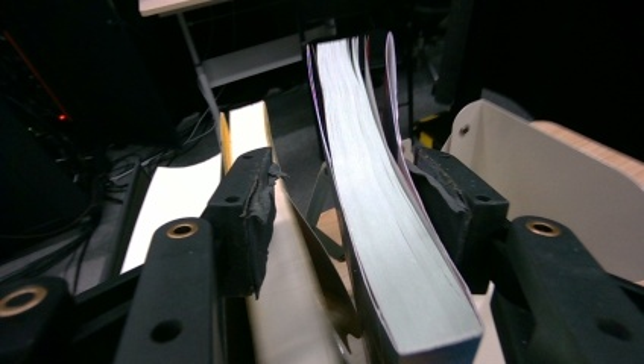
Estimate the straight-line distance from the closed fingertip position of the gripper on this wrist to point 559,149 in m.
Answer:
0.162

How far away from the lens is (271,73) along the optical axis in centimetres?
210.4

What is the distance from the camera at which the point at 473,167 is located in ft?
0.914

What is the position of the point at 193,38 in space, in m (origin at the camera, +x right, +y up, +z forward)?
(-0.641, 0.719, 1.638)

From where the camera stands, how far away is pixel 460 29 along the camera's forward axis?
3.967ft

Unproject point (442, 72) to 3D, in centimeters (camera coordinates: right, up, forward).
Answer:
(51.2, 46.8, 139.1)

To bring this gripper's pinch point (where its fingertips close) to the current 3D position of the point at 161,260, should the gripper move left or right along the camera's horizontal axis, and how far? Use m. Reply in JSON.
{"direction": "left", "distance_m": 0.039}

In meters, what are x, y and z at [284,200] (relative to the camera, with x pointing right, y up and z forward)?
(-0.012, -0.006, 0.105)

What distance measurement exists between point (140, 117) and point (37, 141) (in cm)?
44.1

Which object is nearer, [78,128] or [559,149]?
[559,149]

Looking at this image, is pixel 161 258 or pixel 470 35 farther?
pixel 470 35

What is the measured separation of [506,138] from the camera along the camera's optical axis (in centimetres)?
23.5

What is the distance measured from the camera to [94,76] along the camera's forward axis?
142.6 cm

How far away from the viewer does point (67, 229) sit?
1.329 meters

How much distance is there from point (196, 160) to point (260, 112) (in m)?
1.628

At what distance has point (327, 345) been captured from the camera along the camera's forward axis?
78 millimetres

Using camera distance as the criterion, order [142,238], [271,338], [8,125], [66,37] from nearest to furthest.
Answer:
[271,338] < [142,238] < [8,125] < [66,37]

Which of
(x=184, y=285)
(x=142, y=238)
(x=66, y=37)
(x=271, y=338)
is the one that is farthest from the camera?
(x=66, y=37)

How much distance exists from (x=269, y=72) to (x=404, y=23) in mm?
1004

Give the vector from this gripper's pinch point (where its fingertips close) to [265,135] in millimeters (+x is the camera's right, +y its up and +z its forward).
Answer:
(-37, 24, 43)

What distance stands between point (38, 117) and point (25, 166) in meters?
0.306

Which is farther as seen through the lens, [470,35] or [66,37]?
[66,37]

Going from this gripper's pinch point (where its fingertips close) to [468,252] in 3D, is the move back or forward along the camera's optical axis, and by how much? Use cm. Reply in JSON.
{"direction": "back", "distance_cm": 3.2}

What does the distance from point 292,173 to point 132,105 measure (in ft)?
2.577

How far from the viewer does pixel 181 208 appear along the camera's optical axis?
14.4cm

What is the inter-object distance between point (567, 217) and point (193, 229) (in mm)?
233

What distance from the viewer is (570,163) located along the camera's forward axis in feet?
0.641
